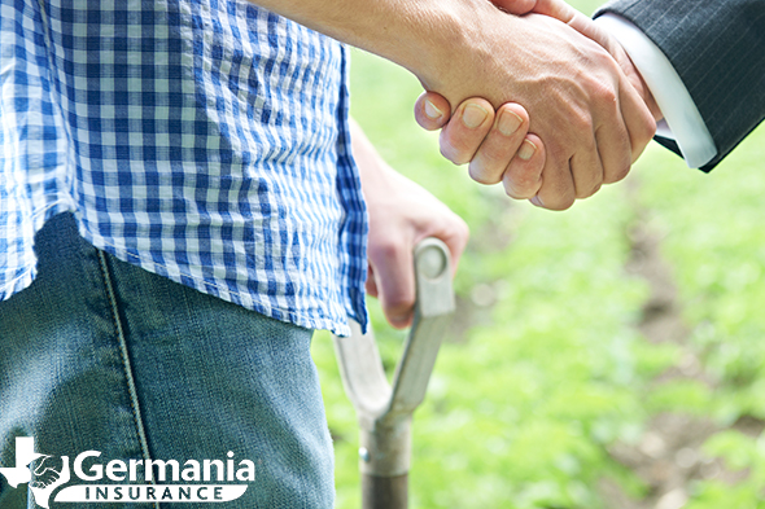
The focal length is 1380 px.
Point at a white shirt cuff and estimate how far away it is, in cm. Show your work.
Pixel: (664, 91)
Opposite edges: (615, 13), (708, 162)
Apparent size = √((708 - 615)² + (162 - 13)²) = 176 px
True size ≈ 10.0 cm
Distance from the camera = focal length × true size / apparent size = 1380 × 10.0 / 176 = 78.4 cm
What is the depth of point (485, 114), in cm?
70.8
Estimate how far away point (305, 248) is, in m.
0.602
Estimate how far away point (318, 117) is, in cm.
61.9
